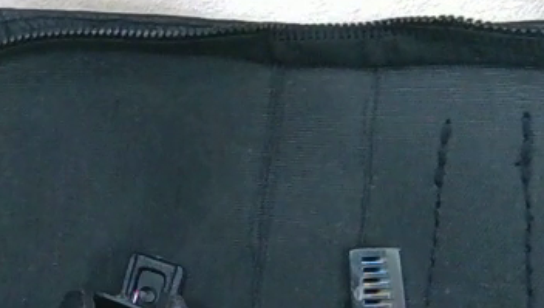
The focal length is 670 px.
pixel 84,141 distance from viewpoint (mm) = 153
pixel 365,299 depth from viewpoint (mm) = 149
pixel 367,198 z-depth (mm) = 152
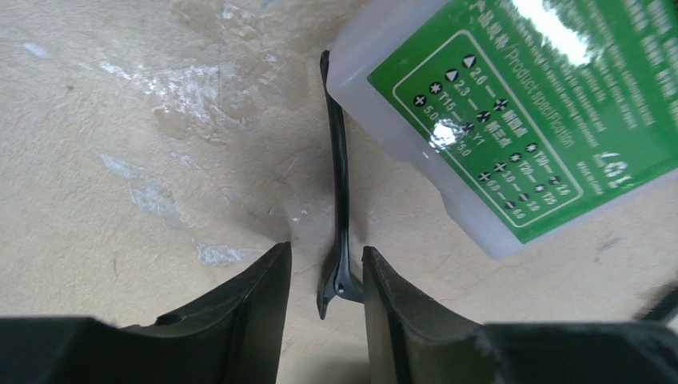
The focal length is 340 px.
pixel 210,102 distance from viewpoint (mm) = 121
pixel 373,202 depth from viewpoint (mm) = 148
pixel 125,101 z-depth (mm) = 118
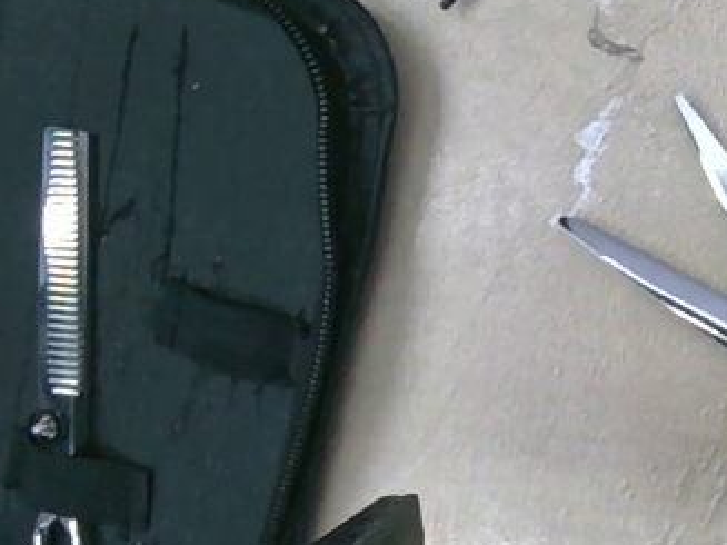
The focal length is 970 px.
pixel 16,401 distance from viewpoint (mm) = 265
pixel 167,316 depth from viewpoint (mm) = 241
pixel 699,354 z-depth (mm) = 196
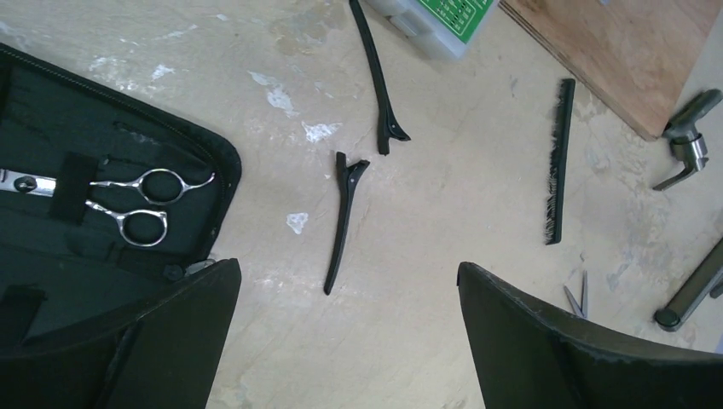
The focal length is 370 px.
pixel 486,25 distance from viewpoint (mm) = 313
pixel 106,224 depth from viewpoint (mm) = 225
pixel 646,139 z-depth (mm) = 425
